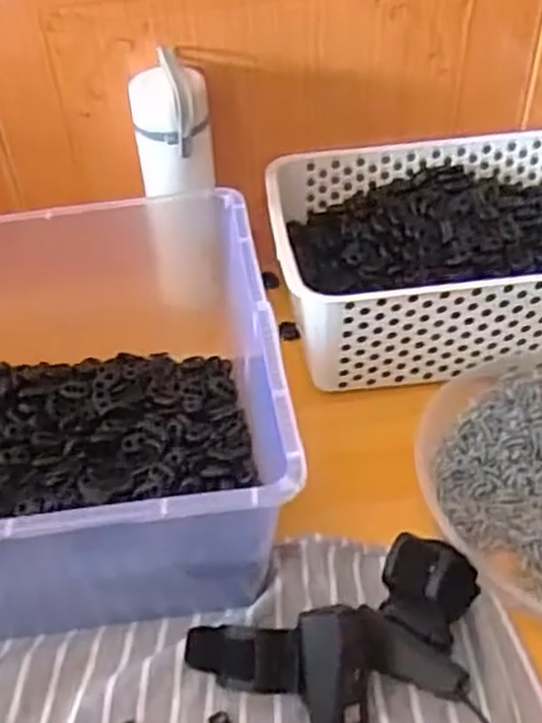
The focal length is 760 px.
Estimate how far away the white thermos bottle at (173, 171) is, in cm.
64.7
